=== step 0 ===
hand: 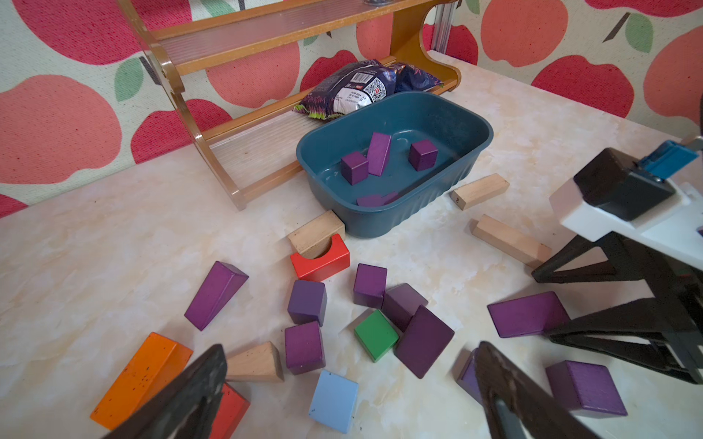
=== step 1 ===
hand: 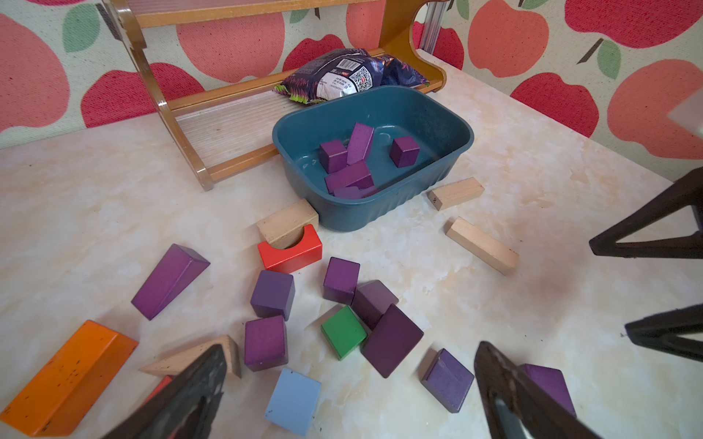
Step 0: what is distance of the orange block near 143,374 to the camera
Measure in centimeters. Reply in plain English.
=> The distance between the lens and the orange block near 143,374 is 19.4 cm.
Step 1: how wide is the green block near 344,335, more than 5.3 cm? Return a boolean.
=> false
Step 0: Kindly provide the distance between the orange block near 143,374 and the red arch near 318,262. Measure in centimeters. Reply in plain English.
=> The red arch near 318,262 lies at a distance from the orange block near 143,374 of about 16.1 cm.
